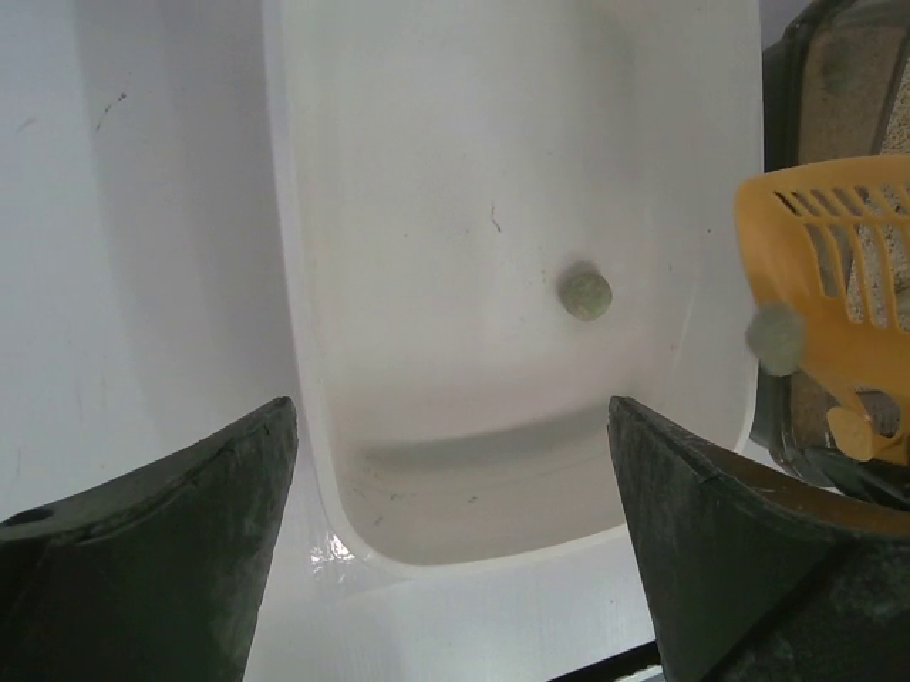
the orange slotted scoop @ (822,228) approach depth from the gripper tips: 10 cm.
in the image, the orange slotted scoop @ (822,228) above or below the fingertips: Above.
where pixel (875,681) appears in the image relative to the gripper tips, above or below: Below.
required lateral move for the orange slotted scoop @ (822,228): Right.
